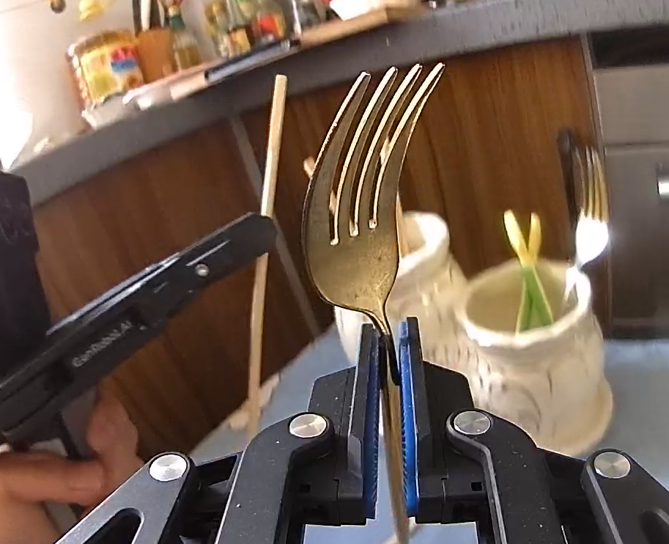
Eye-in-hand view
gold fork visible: Yes
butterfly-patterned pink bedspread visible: No
